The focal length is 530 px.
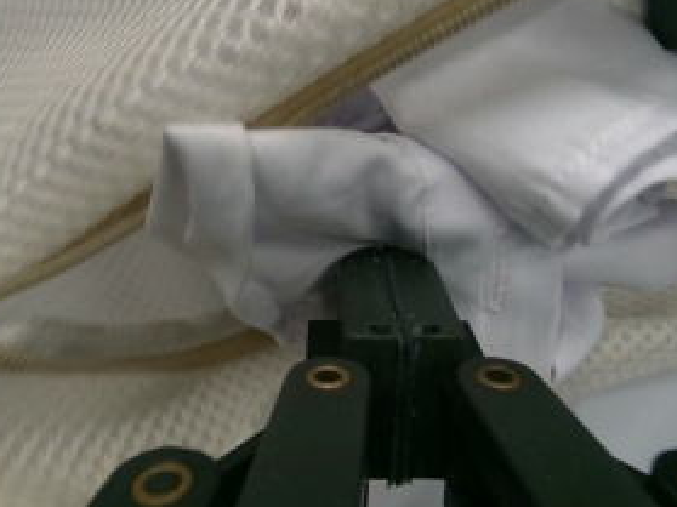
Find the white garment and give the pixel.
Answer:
(542, 127)

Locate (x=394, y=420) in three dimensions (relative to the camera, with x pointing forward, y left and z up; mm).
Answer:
(78, -8, -25)

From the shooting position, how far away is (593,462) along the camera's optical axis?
0.179 ft

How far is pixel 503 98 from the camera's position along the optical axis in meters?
0.091

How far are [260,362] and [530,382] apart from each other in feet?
0.230

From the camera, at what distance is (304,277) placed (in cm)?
10.2

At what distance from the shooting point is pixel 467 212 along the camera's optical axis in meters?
0.095

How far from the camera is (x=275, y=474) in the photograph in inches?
2.12

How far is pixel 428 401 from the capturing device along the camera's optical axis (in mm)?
77

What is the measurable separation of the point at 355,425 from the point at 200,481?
1.8cm

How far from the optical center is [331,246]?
3.99 inches

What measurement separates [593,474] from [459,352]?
0.026m

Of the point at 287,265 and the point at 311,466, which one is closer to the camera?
the point at 311,466

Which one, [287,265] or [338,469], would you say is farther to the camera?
[287,265]

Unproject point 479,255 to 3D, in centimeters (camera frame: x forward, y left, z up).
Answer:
(9.9, -2.6, 0.0)

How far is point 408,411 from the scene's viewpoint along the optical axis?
0.077m
